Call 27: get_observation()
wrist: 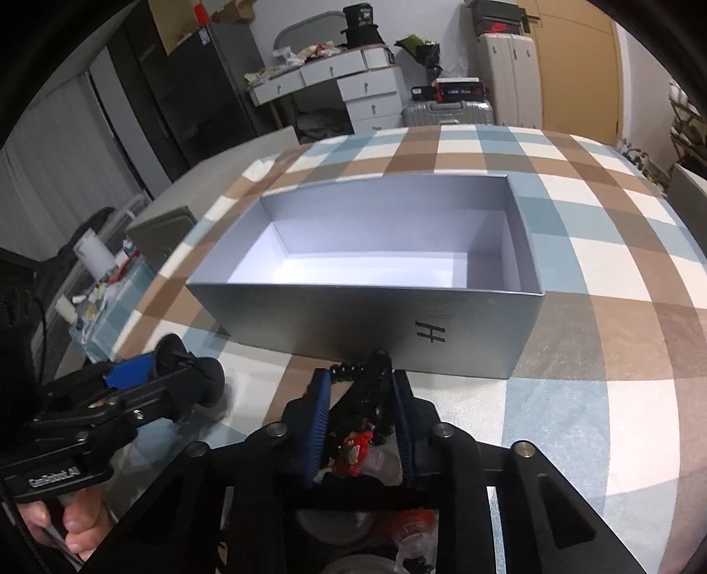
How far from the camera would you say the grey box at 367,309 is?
It's about 4.2 inches away.
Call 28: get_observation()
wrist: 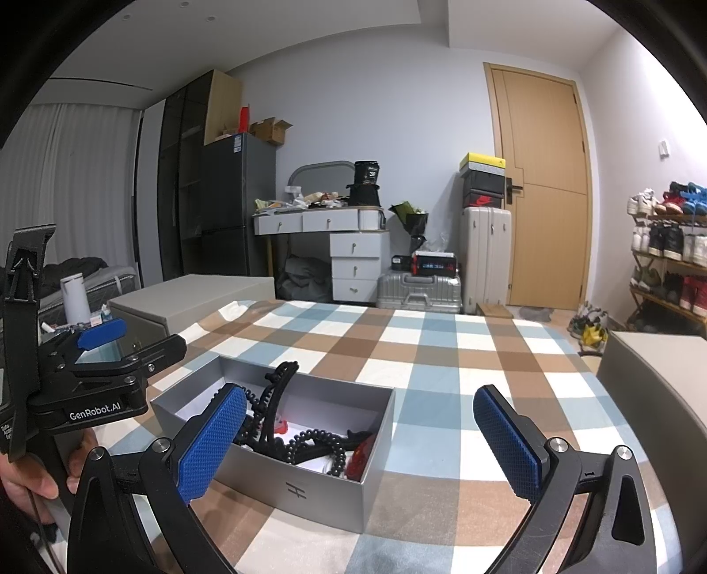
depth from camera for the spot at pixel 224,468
Roughly 6.0 inches.
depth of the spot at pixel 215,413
3.2 inches, roughly.
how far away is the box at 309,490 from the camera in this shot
Approximately 5.1 inches.
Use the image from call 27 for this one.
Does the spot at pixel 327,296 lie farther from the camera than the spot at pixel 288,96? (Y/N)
N.
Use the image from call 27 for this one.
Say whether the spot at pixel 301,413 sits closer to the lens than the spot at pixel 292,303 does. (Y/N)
Y.
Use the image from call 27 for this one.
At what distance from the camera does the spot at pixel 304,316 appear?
It's about 4.9 inches away.
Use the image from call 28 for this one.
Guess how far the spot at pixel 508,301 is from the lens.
The spot at pixel 508,301 sits about 79.1 inches away.
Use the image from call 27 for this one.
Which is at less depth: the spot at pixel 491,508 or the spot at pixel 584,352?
Closer: the spot at pixel 491,508
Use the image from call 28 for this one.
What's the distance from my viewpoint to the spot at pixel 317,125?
Maybe 76.8 inches.
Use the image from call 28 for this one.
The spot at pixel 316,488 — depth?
The spot at pixel 316,488 sits about 5.0 inches away.
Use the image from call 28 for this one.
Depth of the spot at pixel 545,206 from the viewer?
The spot at pixel 545,206 sits about 66.9 inches away.
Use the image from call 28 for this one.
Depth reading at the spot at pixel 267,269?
Roughly 84.5 inches from the viewpoint.
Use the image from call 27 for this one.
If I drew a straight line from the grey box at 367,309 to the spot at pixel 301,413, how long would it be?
Looks like 1.8 inches.
